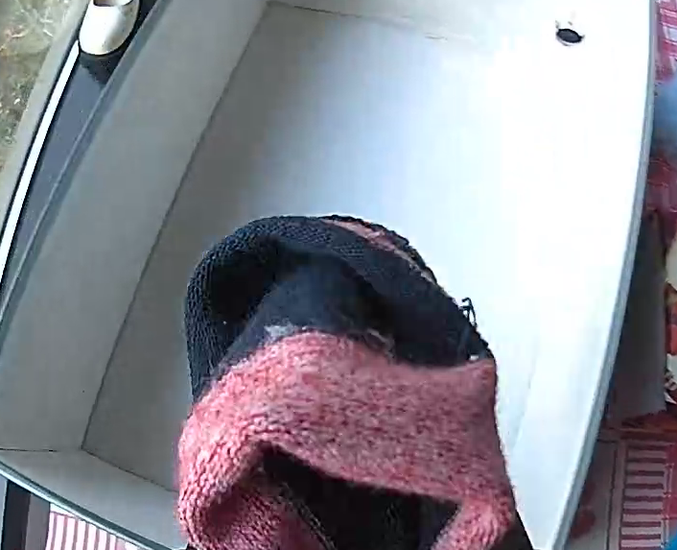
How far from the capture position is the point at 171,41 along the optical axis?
0.236 metres

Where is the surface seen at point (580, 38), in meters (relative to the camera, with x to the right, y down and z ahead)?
(0.121, -0.121, 0.264)

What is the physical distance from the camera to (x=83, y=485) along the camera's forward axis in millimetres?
199

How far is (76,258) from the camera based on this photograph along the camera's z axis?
0.221 metres

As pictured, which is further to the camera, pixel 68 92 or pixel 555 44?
pixel 68 92

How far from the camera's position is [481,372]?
0.279ft

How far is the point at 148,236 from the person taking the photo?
27.9cm

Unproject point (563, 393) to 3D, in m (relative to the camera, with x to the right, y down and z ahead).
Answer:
(0.087, 0.045, 0.212)

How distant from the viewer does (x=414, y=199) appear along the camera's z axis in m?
0.294

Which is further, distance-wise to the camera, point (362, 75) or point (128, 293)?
point (362, 75)

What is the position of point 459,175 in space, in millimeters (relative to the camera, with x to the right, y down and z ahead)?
(62, -52, 297)

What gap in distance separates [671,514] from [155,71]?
326mm

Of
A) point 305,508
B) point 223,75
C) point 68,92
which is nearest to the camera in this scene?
point 305,508

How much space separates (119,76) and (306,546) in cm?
19.6

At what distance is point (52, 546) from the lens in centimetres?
25.4

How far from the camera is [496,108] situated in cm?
30.6

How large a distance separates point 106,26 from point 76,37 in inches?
3.67

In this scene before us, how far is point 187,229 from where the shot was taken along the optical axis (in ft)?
0.962

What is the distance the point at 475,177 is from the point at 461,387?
23.2cm

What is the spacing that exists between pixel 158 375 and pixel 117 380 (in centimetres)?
2.2

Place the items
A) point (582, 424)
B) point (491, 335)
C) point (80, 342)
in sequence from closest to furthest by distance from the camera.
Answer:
point (582, 424)
point (80, 342)
point (491, 335)

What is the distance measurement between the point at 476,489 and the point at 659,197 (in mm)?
282
